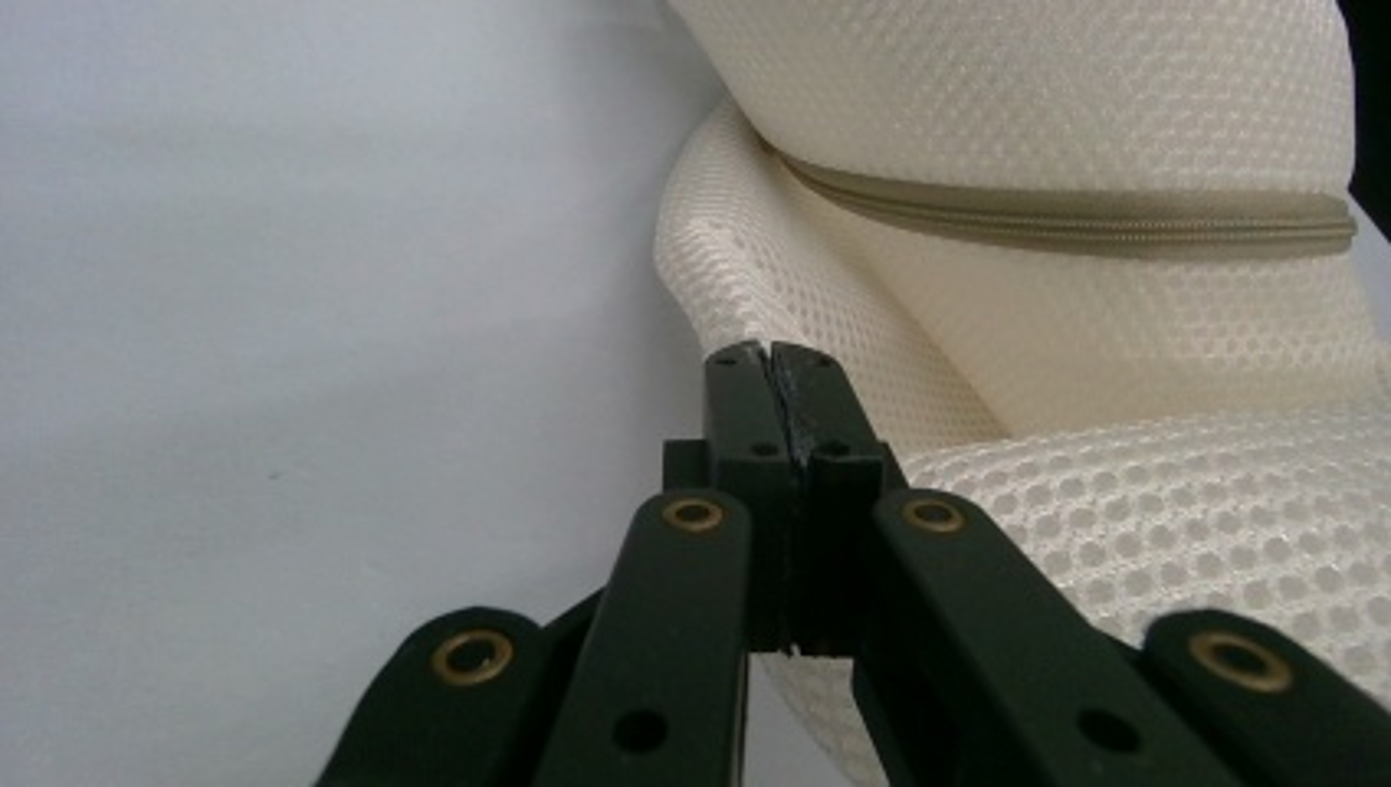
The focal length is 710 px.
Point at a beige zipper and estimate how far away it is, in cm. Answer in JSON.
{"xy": [1143, 224], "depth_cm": 16.0}
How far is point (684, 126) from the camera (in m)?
0.219
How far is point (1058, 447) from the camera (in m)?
0.119
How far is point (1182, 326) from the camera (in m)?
0.164
